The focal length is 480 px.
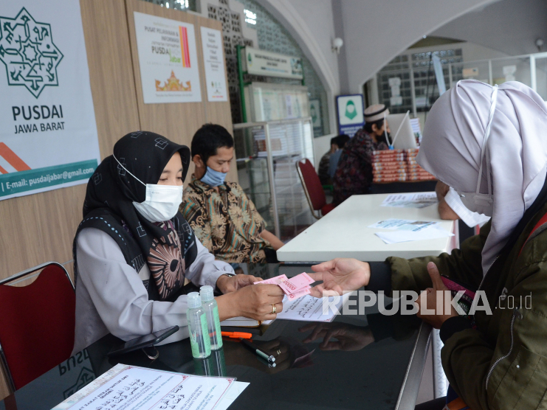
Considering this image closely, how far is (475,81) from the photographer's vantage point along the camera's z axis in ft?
3.84

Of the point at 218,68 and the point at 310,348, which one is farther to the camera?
the point at 218,68

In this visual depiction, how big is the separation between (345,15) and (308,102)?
267 cm

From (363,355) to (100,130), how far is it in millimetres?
2334

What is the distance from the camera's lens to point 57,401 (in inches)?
40.1

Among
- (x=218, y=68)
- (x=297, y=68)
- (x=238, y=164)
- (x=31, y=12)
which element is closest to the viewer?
(x=31, y=12)

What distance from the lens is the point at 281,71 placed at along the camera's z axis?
668cm

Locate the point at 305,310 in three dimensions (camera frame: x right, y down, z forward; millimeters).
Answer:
(93, 311, 1398)

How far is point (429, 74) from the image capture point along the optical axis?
41.3 feet

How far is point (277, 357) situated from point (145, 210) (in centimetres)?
69

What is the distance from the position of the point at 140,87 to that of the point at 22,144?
103 centimetres

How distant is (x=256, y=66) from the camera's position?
5899mm

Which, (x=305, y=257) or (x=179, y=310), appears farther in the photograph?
(x=305, y=257)

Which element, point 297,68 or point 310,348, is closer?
point 310,348

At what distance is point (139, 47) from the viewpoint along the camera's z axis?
327 centimetres

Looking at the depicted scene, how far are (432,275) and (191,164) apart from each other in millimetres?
2653

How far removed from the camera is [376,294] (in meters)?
1.48

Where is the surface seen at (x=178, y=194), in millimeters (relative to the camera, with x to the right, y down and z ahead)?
(-317, -36, 1591)

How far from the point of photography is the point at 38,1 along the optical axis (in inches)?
100

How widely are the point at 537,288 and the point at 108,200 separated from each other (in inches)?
47.7

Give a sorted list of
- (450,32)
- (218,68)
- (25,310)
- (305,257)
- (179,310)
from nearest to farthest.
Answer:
(179,310) < (25,310) < (305,257) < (218,68) < (450,32)

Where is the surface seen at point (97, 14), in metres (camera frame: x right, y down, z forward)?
(-1.07, -1.16, 2.91)

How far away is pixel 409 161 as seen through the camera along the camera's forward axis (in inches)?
142
